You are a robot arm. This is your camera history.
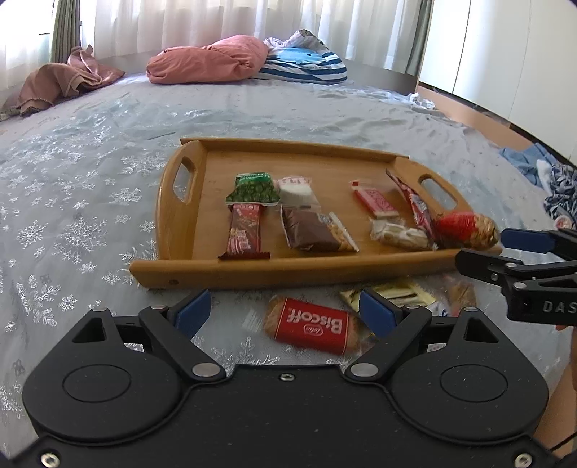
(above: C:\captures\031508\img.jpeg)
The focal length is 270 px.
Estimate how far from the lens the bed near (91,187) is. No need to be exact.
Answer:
10 inches
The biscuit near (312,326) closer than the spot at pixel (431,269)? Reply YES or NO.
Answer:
YES
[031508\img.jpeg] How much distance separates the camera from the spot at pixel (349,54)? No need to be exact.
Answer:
56 inches
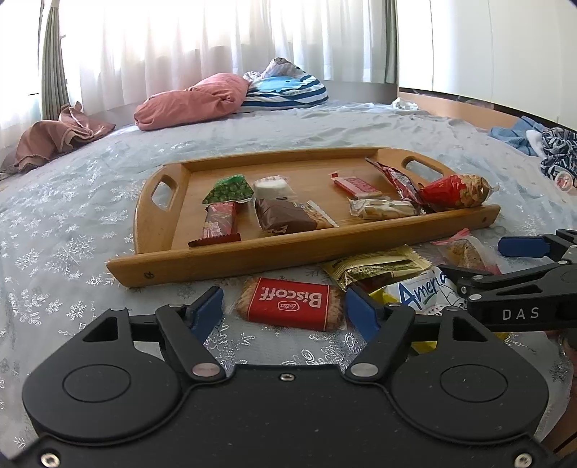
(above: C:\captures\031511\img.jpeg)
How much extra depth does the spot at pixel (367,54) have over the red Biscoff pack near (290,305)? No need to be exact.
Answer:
54 inches
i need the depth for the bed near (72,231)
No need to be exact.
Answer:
9 inches
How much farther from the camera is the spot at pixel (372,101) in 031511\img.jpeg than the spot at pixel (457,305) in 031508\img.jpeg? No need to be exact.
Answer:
59 inches
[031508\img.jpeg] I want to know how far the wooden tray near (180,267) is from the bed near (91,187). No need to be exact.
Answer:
8 inches
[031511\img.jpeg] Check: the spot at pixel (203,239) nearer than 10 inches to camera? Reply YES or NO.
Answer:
YES
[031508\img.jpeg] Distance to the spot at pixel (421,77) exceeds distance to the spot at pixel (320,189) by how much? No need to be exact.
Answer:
42 inches
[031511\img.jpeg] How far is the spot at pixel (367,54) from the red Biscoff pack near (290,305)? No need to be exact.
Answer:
76 inches
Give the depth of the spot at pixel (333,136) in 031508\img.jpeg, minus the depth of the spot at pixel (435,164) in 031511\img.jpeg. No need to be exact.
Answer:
7 inches
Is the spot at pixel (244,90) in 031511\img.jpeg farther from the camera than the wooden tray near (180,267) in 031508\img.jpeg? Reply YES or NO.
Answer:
YES
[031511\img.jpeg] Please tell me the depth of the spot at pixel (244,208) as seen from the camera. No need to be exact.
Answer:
10 inches
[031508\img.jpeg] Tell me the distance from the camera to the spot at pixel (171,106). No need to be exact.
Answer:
23 inches
